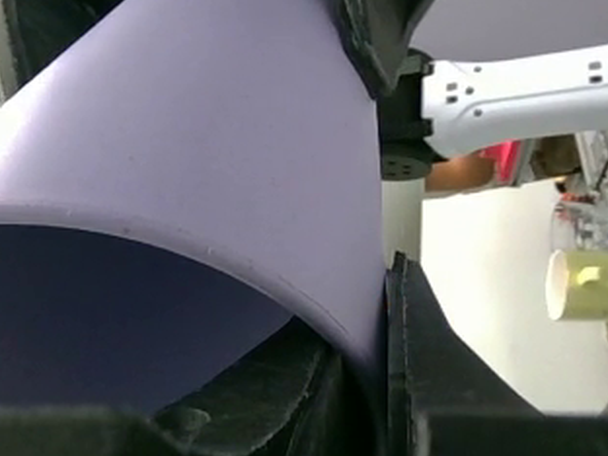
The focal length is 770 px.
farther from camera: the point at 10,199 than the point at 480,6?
Nope
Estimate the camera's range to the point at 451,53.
84.2 centimeters
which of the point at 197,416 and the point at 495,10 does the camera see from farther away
The point at 495,10
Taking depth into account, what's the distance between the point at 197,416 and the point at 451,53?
81.5 centimeters
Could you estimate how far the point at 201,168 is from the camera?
10.5 centimeters
